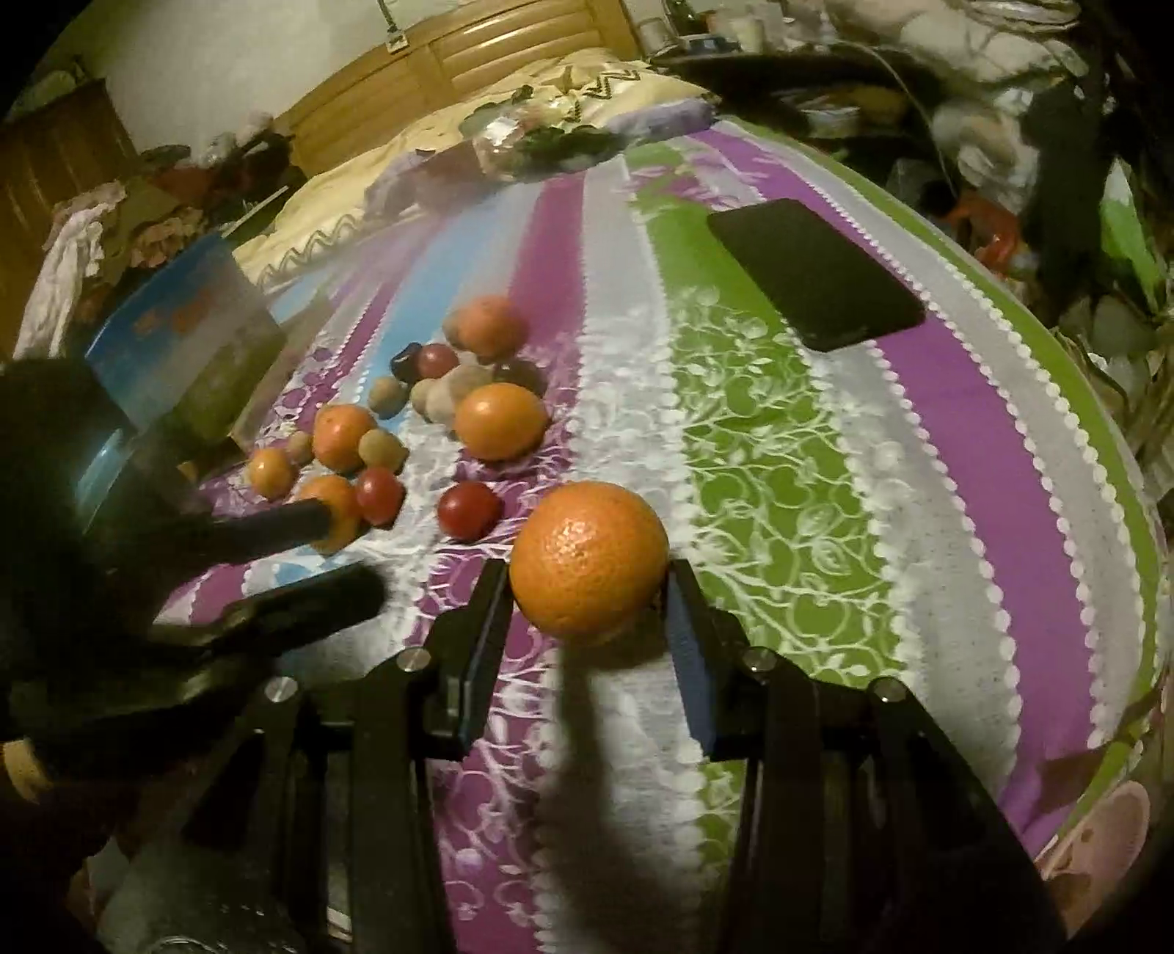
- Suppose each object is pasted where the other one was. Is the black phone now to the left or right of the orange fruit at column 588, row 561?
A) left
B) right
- A
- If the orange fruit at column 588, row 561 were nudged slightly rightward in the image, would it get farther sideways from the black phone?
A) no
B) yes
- A
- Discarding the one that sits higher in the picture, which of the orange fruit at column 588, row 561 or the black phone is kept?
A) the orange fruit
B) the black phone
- A
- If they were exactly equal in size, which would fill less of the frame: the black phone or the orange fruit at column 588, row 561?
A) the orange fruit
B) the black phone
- B
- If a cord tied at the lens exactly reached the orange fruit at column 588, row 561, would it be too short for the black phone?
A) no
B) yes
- B
